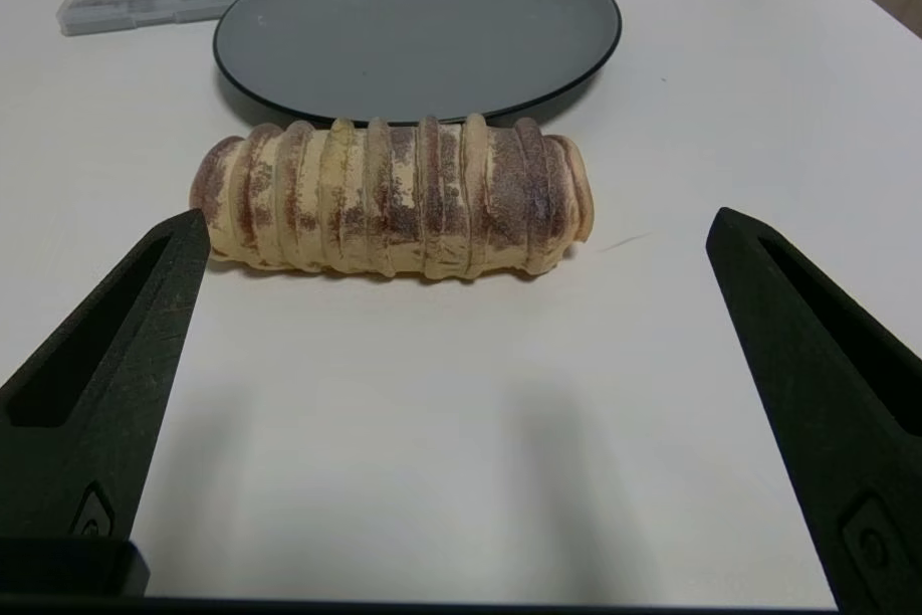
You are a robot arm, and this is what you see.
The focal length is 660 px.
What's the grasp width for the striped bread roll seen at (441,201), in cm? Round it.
About 6 centimetres across.
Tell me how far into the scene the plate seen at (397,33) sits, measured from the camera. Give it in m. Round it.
Its depth is about 0.39 metres.
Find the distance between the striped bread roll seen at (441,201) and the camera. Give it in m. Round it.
Depth: 0.23 metres.
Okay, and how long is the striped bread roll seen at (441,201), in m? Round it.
It measures roughly 0.15 metres.
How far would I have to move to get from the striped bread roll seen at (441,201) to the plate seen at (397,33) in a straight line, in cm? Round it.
Looks like 19 centimetres.
